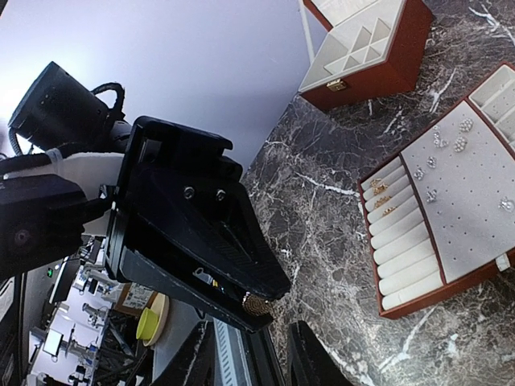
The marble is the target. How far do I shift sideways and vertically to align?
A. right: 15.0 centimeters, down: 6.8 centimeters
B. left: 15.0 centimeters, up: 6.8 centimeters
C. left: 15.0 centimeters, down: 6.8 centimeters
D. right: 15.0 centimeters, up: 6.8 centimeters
A
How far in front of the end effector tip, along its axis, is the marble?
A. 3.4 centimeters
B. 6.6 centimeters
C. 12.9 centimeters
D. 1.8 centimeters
D
